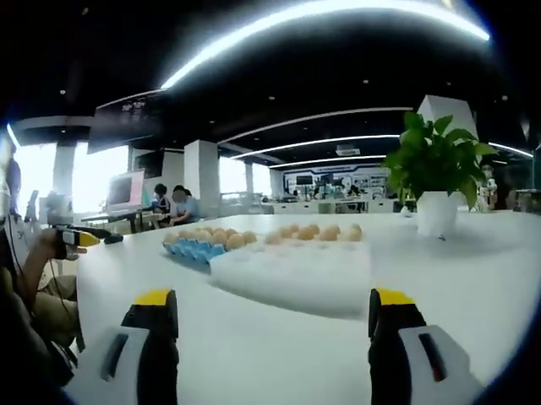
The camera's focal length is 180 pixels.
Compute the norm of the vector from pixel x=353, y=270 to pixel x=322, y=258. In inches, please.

The real-world distance between pixel x=353, y=270 and pixel x=322, y=258 is approximately 2.5 in.

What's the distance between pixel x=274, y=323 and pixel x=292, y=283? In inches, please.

The straight-line distance between pixel x=274, y=323 and pixel x=292, y=283 is 2.1 in.

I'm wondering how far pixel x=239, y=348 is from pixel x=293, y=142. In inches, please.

From pixel x=293, y=142 to pixel x=239, y=348 it is 222.4 in.

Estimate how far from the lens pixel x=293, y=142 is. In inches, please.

In camera coordinates, pixel x=293, y=142 has a depth of 207.9 in.

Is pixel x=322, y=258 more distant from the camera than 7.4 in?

Yes.

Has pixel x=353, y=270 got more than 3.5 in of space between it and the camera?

Yes.

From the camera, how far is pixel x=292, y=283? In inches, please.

From where the picture was taken, pixel x=292, y=283 is about 7.8 in away.

